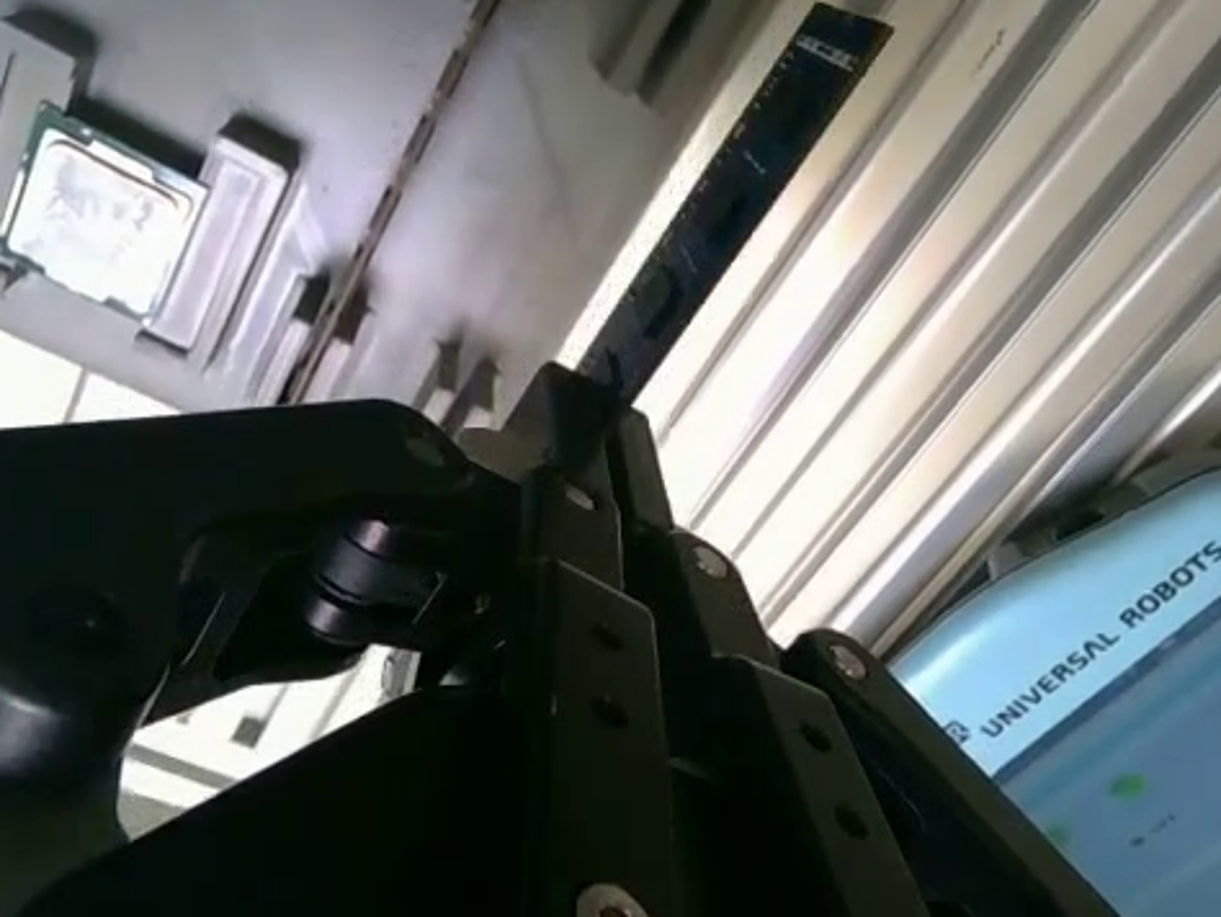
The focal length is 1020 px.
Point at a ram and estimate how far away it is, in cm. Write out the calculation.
Location: (727, 212)
Edge pixels: (604, 384), (857, 13)
Apparent size = √((857 - 604)² + (384 - 13)²) = 449 px
Actual size ≈ 6.0 cm
Depth = focal length × actual size / apparent size = 1020 × 6.0 / 449 = 13.6 cm
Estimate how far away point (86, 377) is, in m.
0.26
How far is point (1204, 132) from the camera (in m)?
0.24
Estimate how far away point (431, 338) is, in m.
0.25
